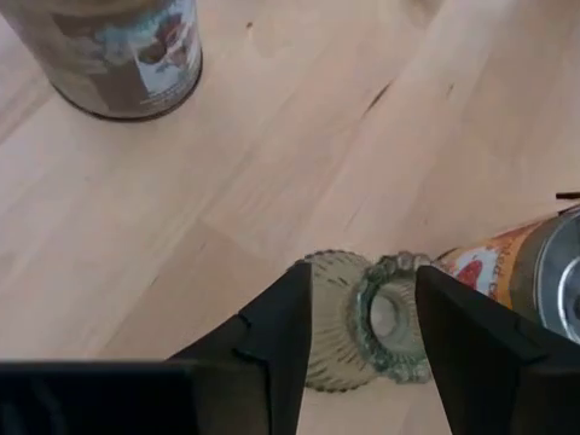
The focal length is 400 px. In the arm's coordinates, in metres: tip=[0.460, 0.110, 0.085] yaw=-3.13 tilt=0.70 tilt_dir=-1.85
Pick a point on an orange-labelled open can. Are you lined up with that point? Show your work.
Orange-labelled open can: at (574, 284)
Spot straight below the gripper: (306, 308)
Error right in the image: about 0.076 m
Error up in the image: about 0.003 m
Image right, in the arm's axes = (cos(yaw), sin(yaw)) = (cos(-3.13), sin(-3.13)) = (-1.000, -0.012)
Image up, in the arm's axes = (-sin(yaw), cos(yaw)) = (0.012, -1.000)
Move = error right * image right + error up * image up = 0.076 * (-1.000, -0.012) + 0.003 * (0.012, -1.000) = (-0.076, -0.004) m
Target = tip + move = (0.460, 0.110) + (-0.076, -0.004) = (0.384, 0.106) m
Distance to move = sqrt((-0.076)^2 + (-0.004)^2) = 0.076 m
Lined up (within 0.02 m)? 0.076 >= 0.02, so no
